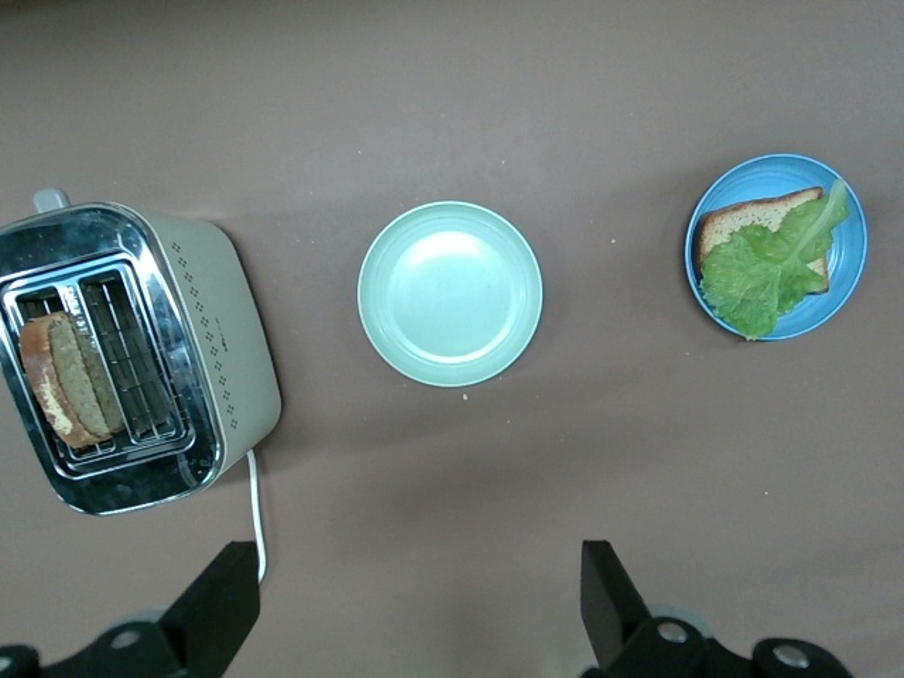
Question: Camera's-eye view: which sideways move, right or left, would carry the gripper clear of the toaster?
Answer: Right

Question: Gripper's trailing side when heading for the toaster, camera view: left or right?
Answer: Right

